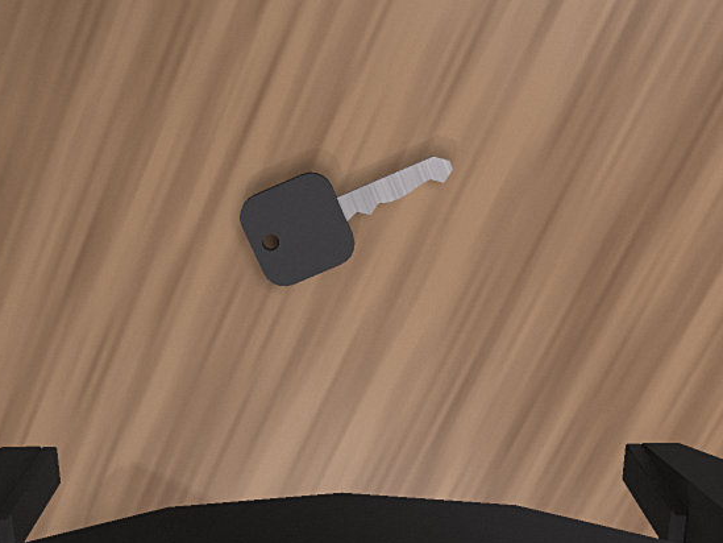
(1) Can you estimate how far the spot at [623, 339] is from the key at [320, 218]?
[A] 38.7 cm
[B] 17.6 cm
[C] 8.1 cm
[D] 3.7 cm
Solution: C
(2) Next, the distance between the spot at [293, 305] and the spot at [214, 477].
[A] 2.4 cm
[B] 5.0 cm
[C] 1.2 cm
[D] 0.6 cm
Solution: B
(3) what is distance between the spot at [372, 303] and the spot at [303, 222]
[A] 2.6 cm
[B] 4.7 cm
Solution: A
